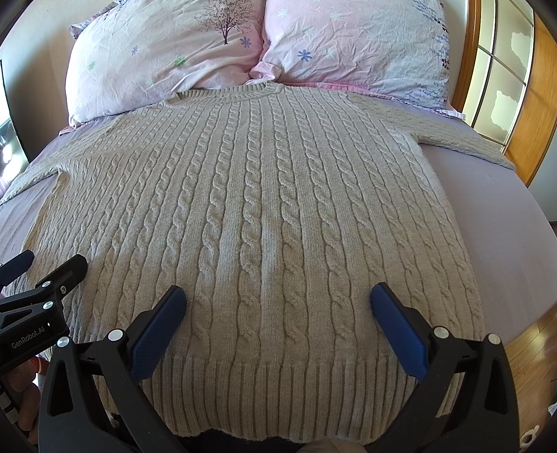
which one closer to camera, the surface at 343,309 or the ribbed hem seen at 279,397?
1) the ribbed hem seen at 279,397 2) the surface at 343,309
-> 1
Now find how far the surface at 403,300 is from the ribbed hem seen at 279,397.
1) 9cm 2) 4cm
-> 1
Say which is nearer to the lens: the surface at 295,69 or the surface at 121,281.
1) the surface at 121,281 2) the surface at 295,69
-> 1
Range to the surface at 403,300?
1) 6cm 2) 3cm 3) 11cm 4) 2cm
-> 3
